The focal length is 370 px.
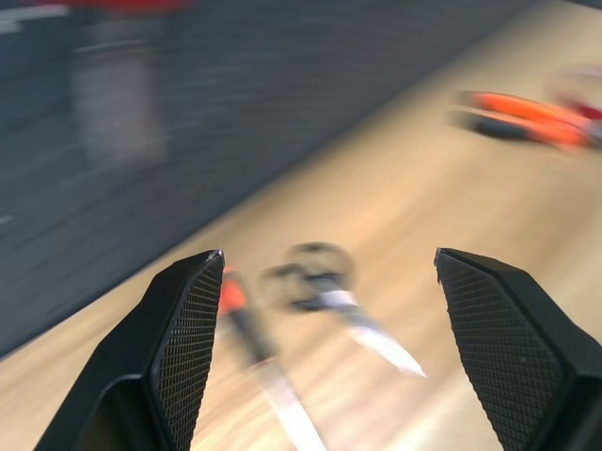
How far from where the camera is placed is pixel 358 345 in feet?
0.895

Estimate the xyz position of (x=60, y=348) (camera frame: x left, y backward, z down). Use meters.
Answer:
(0.197, -0.302, 0.099)

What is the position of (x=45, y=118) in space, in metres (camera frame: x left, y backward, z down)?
(0.149, -0.215, -0.064)

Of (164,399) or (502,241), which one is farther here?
(502,241)

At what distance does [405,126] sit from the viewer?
0.405m

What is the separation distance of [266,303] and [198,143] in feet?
0.459

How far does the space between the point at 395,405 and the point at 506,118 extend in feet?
1.056

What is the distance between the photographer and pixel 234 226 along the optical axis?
35.1 cm

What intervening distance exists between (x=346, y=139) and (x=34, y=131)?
0.281 m

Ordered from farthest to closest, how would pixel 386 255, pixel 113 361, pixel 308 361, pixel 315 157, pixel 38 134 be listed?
pixel 315 157 > pixel 386 255 > pixel 308 361 > pixel 38 134 > pixel 113 361

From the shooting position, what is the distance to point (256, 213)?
35.7cm

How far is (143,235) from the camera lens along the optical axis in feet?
1.047

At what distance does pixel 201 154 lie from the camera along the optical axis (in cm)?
30.5

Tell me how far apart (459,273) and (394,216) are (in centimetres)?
24.7

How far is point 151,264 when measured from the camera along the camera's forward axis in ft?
1.113

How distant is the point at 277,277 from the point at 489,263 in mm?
239

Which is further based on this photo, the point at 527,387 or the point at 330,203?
the point at 330,203

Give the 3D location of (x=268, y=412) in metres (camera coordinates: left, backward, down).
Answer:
(0.022, -0.253, 0.127)

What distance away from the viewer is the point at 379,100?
40.9 cm

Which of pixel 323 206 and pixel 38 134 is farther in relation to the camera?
pixel 323 206

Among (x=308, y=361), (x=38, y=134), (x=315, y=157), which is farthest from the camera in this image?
(x=315, y=157)

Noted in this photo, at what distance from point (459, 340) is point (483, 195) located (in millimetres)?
282

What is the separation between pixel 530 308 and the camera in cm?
6.8
